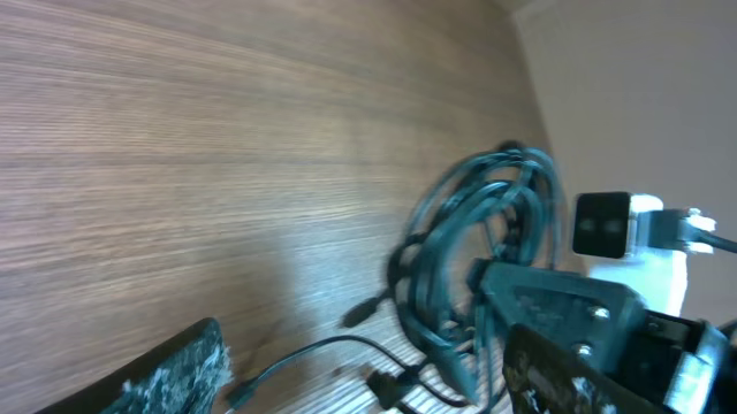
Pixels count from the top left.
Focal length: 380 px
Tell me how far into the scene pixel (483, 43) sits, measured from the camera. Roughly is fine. Approximately 26 in.
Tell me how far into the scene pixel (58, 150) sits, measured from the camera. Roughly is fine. Approximately 8 in.
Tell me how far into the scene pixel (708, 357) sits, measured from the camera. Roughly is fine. Approximately 7 in.
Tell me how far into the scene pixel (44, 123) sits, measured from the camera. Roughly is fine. Approximately 8 in.
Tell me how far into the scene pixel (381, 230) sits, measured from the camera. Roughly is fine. Approximately 15 in.
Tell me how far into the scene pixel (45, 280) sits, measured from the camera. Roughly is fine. Approximately 7 in.
